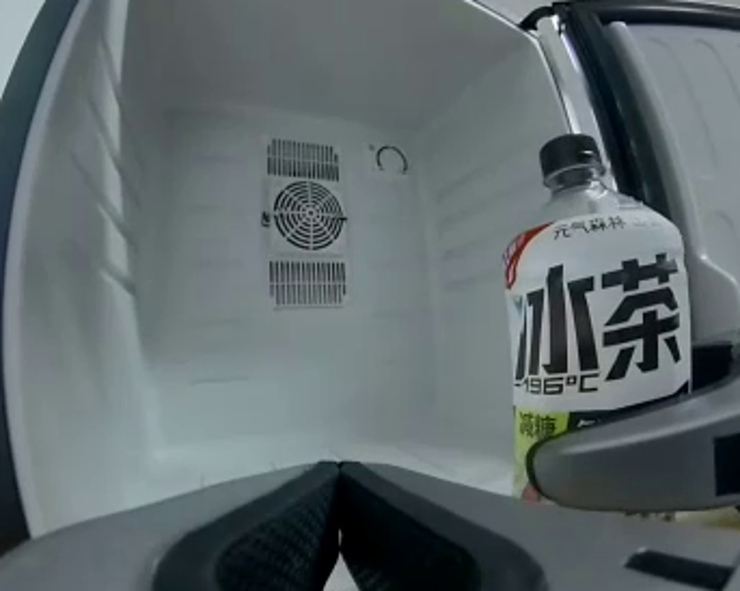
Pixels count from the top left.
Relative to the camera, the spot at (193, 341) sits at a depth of 28.3 cm.
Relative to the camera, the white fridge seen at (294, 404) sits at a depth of 32.5 cm.
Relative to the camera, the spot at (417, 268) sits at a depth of 41.0 cm.
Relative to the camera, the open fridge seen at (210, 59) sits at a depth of 24.6 cm.
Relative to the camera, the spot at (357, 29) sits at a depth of 24.7 cm.
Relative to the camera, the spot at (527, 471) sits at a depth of 12.5 cm.
